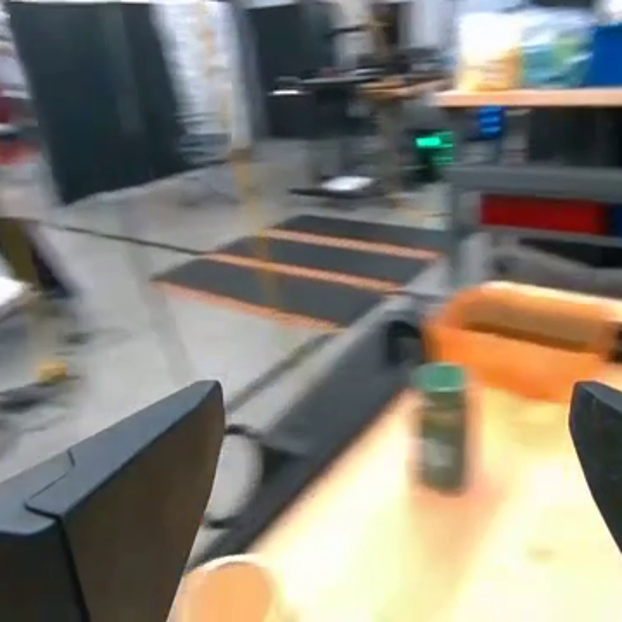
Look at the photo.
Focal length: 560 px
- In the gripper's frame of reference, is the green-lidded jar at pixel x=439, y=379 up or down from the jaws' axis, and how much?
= down: 15.1 centimetres
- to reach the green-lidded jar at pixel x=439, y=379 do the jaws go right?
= yep
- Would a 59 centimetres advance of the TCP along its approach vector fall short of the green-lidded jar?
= nope
